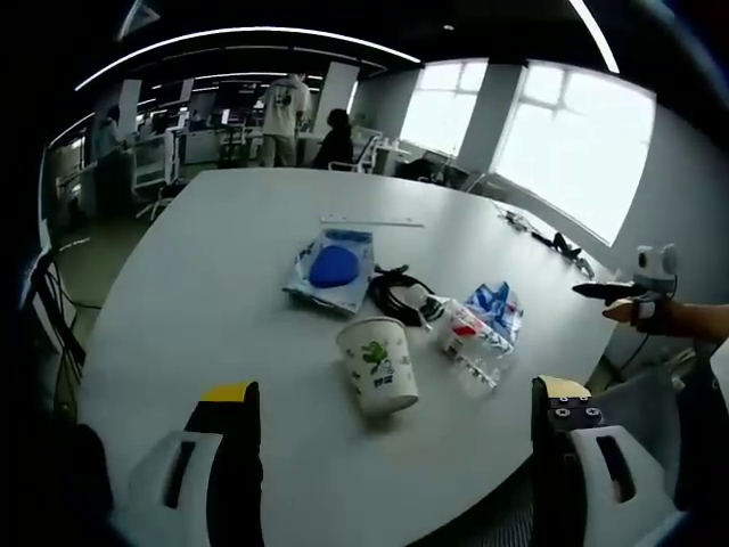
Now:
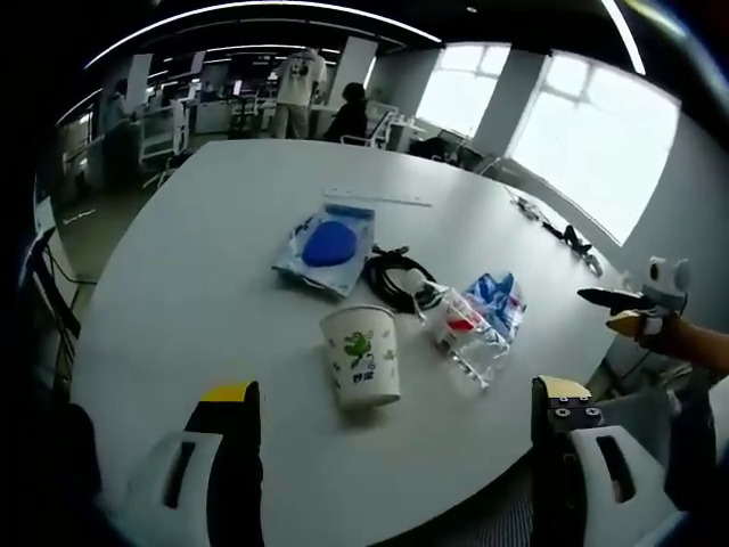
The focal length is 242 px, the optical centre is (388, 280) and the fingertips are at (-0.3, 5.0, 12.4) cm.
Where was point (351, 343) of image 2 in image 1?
[368, 352]
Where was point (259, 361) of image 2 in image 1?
[273, 375]
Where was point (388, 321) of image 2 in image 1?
[400, 331]
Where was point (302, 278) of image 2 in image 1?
[312, 298]
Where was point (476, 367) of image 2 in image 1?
[484, 369]
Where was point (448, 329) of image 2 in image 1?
[454, 335]
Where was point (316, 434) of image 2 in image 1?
[337, 441]
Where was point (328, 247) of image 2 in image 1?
[333, 270]
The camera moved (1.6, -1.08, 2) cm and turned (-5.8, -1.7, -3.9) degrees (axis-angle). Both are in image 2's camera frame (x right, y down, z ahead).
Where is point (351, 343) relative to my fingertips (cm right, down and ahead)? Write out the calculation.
Same point in image 1: (368, 352)
Lens distortion: small
Corrected for the turn = (368, 352) rotated by (5.8, 1.7, 3.9) degrees = (372, 325)
Parallax in x = 372 − 351 = 21 px
Pixels from centre = 372 − 388 = -16 px
Depth = (focal length × move right − pixels from centre × move ahead) / parallax = (242 × 1.6 − (-16) × 2) / 21 = (387.2 − (-32)) / 21 = 419.2 / 21 = 20.0 cm
Right of the camera ≈ -3.2 cm
Down from the camera ≈ 5.3 cm
Offset = (right, down, depth) − fingertips = (-3.2, 5.3, 20.0) − (-0.3, 5.0, 12.4) = (-2.9, 0.3, 7.6) cm
Between the fingers? no
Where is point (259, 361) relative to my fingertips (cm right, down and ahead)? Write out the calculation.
Same point in image 1: (273, 375)
Lens distortion: too large to triangulate
Depth ≈ 20.8 cm
Right of the camera ≈ -13.0 cm
Down from the camera ≈ 8.1 cm
Offset = (right, down, depth) − fingertips = (-13.0, 8.1, 20.8) − (-0.3, 5.0, 12.4) = (-12.7, 3.1, 8.4) cm
Between the fingers? no
